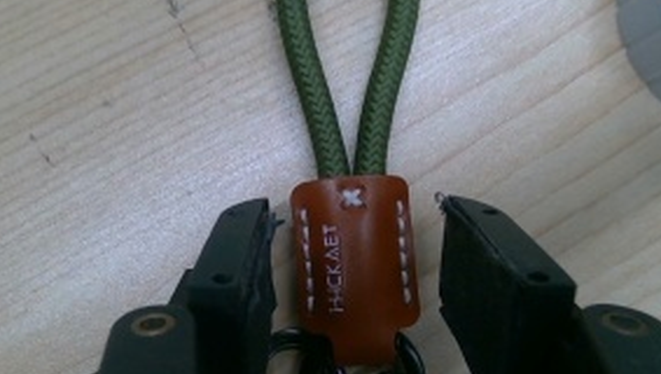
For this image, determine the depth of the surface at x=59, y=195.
approximately 113 mm
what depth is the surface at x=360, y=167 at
approximately 113 mm
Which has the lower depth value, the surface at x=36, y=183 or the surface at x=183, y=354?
the surface at x=183, y=354
